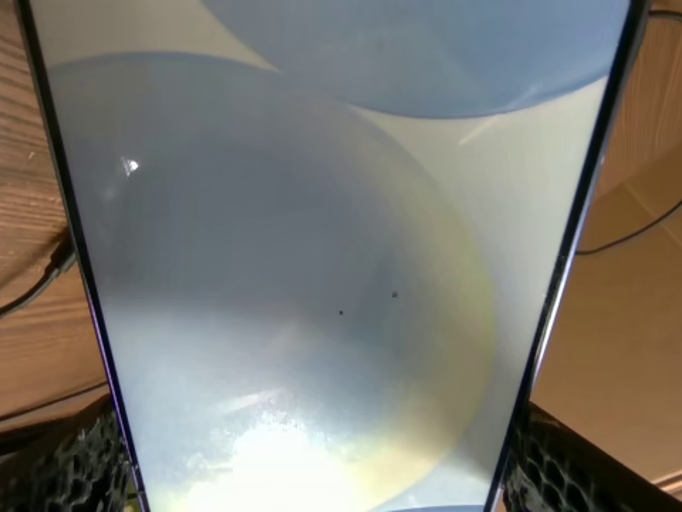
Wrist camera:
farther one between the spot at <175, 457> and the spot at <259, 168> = The spot at <175, 457>
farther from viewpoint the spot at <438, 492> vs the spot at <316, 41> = The spot at <438, 492>
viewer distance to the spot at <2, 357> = 27cm
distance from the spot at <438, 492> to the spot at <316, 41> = 9cm
